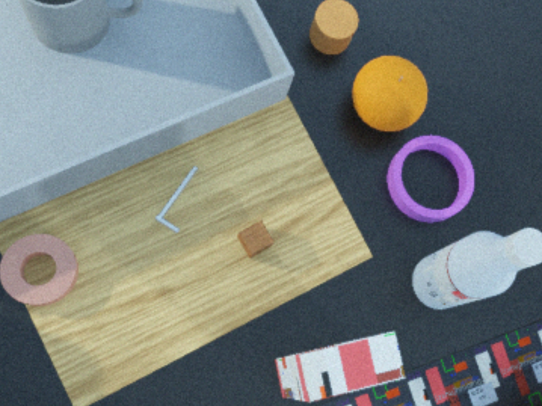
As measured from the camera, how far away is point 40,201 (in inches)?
30.18

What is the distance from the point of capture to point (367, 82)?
777 mm

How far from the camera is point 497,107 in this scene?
85.8 centimetres

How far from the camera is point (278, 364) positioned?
0.746 metres

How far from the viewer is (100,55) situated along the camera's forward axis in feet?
2.675

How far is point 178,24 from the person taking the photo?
2.732 feet

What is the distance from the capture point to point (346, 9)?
81.6 centimetres
